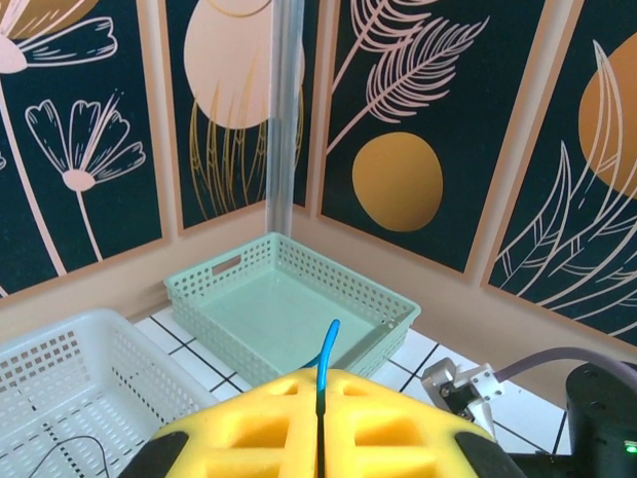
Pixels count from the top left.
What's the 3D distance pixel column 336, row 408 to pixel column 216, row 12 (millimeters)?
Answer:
about 691 millimeters
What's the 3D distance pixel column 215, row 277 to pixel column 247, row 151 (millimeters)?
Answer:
about 249 millimeters
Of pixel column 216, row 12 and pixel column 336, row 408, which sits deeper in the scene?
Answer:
pixel column 216, row 12
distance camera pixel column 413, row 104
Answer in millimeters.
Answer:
about 645 millimeters
